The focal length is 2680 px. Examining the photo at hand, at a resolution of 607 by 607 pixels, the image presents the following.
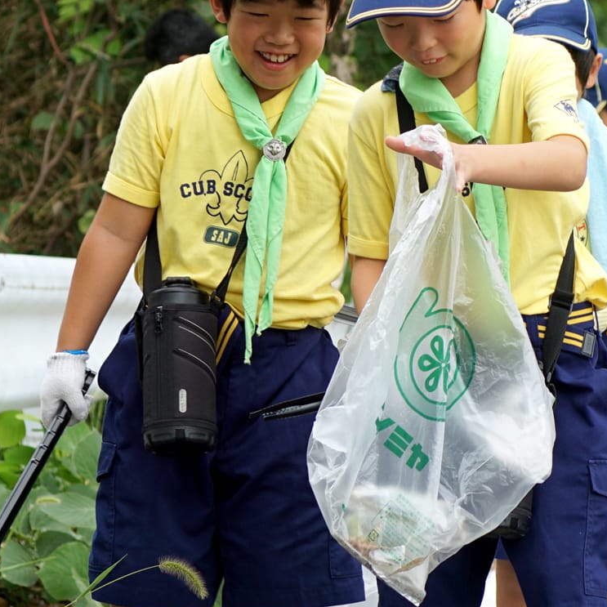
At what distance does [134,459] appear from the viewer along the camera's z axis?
6080 millimetres

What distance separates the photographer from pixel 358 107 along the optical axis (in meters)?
5.68

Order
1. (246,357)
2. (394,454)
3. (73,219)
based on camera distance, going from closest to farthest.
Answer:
(394,454)
(246,357)
(73,219)

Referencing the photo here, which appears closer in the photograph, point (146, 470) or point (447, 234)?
point (447, 234)

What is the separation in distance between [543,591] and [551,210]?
2.54 feet

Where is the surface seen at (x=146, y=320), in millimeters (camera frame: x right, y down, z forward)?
(-348, 38, 5965)

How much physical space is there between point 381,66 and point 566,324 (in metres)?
7.79

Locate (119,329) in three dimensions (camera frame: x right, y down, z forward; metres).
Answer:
(-0.68, 0.10, 9.87)

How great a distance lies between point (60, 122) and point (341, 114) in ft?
23.7

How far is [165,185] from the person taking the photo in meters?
6.14

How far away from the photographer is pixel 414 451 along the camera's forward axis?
199 inches

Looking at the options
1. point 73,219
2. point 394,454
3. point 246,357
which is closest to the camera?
point 394,454

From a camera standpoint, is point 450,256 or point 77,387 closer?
point 450,256

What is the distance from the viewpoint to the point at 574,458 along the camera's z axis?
5.32 meters

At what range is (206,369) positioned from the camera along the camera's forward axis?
5.82 m

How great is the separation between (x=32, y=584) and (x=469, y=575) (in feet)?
9.61

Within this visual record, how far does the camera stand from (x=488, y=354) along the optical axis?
16.9 feet

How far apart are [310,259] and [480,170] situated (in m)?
1.41

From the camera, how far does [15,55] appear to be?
13789mm

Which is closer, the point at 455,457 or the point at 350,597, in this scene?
the point at 455,457

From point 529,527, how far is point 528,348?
403mm

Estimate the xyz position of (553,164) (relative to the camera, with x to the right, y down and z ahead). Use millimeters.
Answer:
(461, -256, 4940)

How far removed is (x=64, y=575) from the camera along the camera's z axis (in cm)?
794
